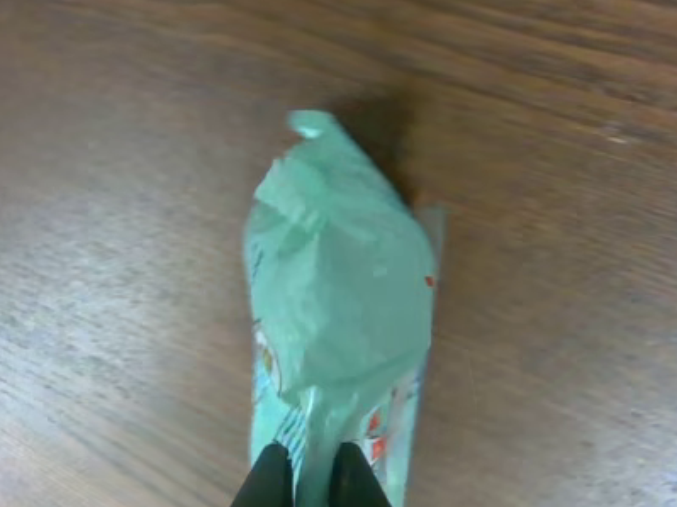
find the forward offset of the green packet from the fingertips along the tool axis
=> 3 cm
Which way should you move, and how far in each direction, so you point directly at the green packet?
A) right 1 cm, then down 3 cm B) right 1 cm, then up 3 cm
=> B
